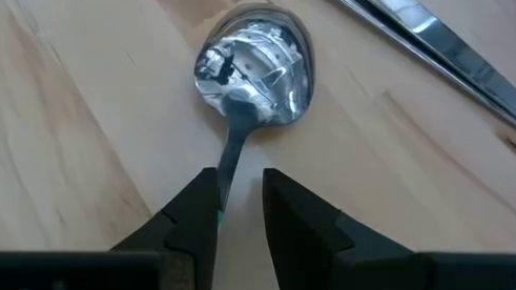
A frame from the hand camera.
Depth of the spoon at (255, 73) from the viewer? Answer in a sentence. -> Along the camera's viewing axis, the spoon at (255, 73) is 104 millimetres out.
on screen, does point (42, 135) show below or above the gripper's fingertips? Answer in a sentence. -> In the picture, point (42, 135) is above the gripper's fingertips.
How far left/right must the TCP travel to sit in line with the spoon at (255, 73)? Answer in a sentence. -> Measured left/right from the fingertips, the spoon at (255, 73) sits 4 millimetres to the right.
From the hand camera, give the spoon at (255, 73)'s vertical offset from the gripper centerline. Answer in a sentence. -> The up/down offset of the spoon at (255, 73) from the tool axis, in the gripper's frame, is 34 millimetres up.
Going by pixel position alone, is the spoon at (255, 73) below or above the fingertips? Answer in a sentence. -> In the frame, the spoon at (255, 73) is above the fingertips.
